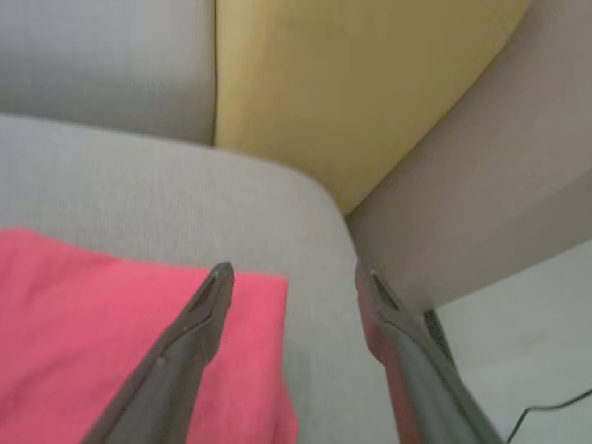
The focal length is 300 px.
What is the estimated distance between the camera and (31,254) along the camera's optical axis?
17.2 centimetres

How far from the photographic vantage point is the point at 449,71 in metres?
0.394

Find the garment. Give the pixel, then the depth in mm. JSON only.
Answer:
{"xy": [78, 333], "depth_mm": 144}

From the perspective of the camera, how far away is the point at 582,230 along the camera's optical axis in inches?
15.94

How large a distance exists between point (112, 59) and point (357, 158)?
0.375 metres

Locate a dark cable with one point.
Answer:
(585,394)

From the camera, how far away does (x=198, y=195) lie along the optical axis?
314 mm

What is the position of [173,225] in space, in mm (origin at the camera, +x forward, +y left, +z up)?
(277, 113, -3)

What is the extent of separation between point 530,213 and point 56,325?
0.477 meters

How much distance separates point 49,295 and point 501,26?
49.9cm

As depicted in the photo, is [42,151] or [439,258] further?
[439,258]

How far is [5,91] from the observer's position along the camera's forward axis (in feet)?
1.225

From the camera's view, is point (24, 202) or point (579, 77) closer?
point (24, 202)

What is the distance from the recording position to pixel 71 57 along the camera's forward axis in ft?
1.285

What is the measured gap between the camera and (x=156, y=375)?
0.207 ft

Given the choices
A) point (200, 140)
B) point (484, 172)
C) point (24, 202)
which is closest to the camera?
point (24, 202)

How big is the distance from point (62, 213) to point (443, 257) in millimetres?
485

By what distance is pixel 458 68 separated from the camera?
39.4cm

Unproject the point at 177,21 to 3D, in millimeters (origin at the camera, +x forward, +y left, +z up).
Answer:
(516, 197, 332)
